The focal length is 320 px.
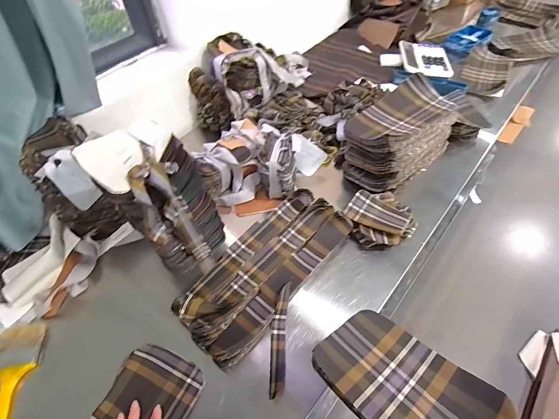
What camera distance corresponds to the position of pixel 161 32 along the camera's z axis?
101.8cm

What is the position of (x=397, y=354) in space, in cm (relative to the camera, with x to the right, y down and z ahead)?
(14.9, 18.4, 41.3)

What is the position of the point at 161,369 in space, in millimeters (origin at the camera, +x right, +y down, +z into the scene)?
(-198, 269, 545)

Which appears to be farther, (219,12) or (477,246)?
(477,246)

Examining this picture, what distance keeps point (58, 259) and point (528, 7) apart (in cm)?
182.3

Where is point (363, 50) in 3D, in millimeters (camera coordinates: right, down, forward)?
(323, -610, 1246)

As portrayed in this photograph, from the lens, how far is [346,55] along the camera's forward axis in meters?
1.189

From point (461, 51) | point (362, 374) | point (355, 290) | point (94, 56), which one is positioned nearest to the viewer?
point (362, 374)

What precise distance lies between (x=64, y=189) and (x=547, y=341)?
163.3 centimetres

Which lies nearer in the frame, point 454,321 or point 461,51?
point 461,51

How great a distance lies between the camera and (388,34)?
122.0 cm

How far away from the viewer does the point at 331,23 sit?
1.343 m

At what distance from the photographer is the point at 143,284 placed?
2.340 ft

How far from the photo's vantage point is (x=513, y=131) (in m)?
1.346

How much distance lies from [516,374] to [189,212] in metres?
1.348

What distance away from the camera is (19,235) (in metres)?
0.689

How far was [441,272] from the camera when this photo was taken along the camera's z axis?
1.509m

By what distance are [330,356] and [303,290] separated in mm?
239

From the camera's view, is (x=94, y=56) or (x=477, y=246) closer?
(x=94, y=56)

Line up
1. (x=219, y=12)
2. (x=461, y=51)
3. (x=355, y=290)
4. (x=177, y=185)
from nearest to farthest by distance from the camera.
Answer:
(x=177, y=185), (x=355, y=290), (x=219, y=12), (x=461, y=51)

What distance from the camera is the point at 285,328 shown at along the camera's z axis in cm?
58.5

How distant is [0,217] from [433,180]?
3.219 ft

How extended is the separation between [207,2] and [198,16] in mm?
49
